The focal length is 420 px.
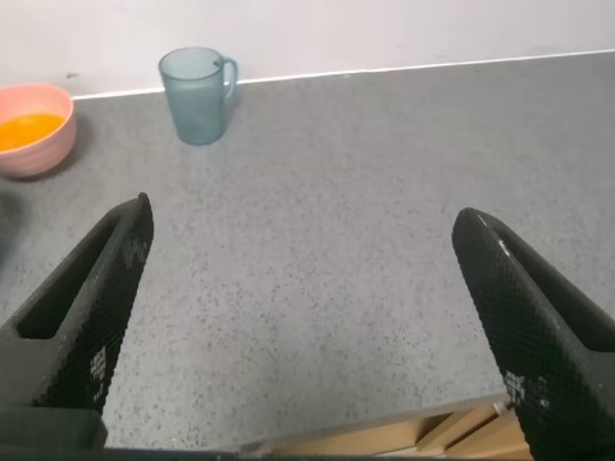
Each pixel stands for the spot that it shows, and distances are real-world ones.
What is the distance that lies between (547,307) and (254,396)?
32.9 centimetres

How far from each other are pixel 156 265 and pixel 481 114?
544 millimetres

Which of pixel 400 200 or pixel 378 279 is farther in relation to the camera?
pixel 400 200

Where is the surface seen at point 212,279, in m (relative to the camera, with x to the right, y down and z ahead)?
(-0.105, 0.054, 0.448)

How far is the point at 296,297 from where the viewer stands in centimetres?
44.4

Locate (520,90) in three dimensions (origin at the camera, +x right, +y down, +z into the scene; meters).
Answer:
(0.358, -0.237, 0.737)

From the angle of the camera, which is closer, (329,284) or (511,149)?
(329,284)

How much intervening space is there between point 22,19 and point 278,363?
58.5 centimetres

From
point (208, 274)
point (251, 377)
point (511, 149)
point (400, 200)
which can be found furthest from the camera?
point (511, 149)

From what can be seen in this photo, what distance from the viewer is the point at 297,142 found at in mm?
609

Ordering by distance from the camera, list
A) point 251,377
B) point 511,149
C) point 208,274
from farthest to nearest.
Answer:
1. point 511,149
2. point 208,274
3. point 251,377

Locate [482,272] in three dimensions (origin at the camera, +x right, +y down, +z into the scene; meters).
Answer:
(0.045, 0.011, 0.113)

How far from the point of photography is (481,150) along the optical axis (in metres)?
0.626

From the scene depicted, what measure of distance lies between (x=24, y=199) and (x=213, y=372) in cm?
34.4

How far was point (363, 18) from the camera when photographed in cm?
68.1

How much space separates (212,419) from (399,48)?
0.658 m

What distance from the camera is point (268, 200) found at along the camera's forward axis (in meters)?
0.530

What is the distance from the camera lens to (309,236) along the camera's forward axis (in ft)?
1.635

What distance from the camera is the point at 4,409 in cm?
5.9

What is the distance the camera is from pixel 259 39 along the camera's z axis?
0.660 metres

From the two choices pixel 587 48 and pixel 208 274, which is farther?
pixel 587 48

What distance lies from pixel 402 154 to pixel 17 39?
1.906ft

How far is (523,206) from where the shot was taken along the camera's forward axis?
557 mm
